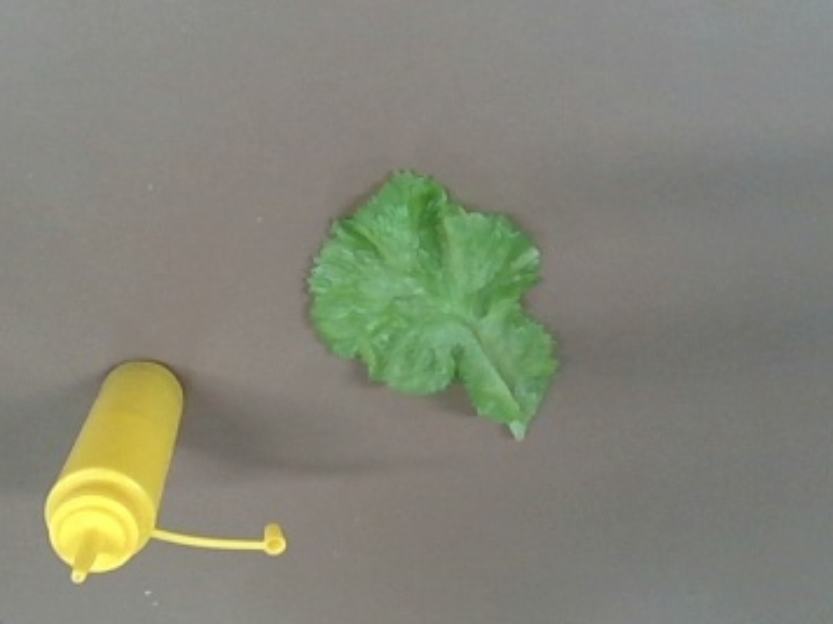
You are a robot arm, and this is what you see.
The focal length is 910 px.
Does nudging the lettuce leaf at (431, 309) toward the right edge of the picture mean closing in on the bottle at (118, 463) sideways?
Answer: No
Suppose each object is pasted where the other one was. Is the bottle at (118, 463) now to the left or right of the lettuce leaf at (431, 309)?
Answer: Right
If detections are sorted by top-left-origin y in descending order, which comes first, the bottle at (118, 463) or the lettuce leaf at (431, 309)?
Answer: The bottle
